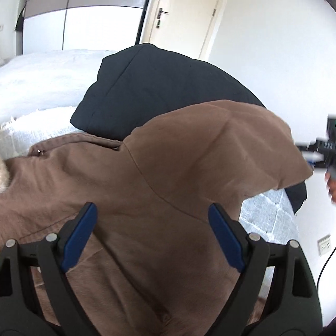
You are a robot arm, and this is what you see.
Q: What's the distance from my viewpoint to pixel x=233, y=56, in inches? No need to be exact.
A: Around 58 in.
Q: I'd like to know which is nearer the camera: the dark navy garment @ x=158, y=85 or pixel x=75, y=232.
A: Pixel x=75, y=232 is in front.
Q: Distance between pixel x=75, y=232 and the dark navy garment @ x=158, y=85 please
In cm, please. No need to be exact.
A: Best guess: 27 cm.
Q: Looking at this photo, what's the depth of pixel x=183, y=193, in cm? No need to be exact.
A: Pixel x=183, y=193 sits about 17 cm away.
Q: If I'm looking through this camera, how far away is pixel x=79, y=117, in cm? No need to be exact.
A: I'd estimate 23 cm.
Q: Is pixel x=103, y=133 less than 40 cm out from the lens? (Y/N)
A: Y
